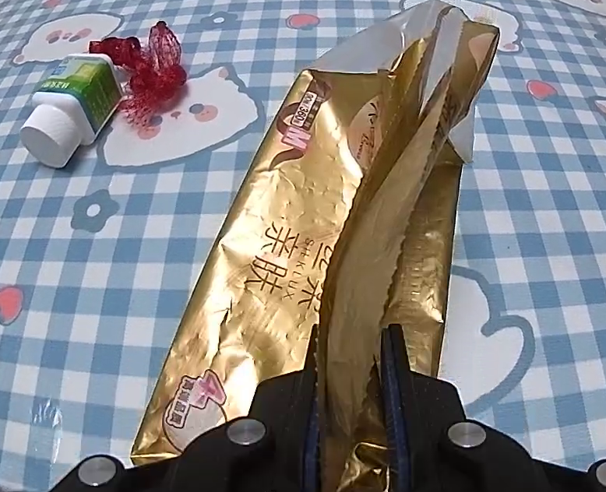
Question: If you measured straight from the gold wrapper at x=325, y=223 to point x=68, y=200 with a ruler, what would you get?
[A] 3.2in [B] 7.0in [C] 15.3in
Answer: B

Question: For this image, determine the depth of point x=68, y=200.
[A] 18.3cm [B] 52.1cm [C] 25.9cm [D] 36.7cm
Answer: C

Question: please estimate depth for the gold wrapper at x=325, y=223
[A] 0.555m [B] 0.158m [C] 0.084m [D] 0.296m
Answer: B

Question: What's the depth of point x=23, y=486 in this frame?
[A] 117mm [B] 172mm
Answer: B

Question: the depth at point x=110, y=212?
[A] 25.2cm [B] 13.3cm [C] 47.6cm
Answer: A

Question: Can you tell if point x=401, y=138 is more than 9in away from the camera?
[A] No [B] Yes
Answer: A

